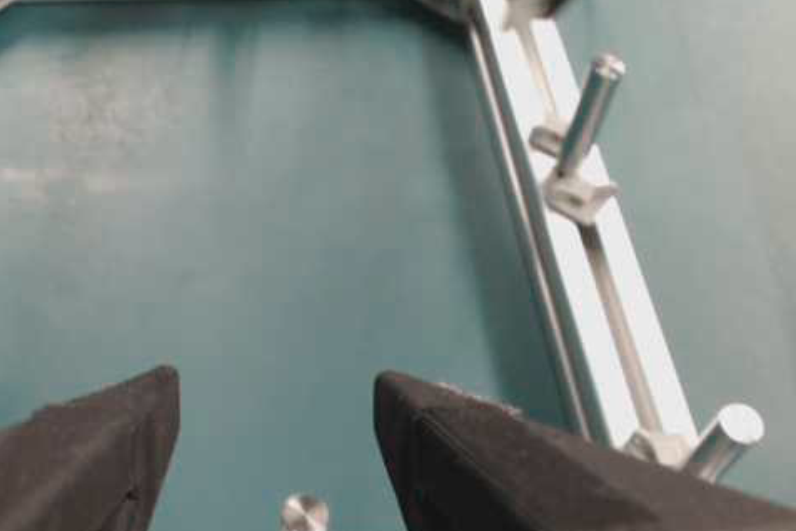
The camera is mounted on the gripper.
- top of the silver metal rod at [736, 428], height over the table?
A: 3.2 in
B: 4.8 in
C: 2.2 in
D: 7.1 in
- A
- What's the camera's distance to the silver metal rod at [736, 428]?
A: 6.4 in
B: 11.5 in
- B
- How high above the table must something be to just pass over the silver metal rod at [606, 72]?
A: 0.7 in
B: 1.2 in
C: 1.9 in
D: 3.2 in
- D
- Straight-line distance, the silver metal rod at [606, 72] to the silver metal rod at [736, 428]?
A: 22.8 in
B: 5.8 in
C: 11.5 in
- B
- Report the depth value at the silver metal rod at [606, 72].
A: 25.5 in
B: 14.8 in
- B
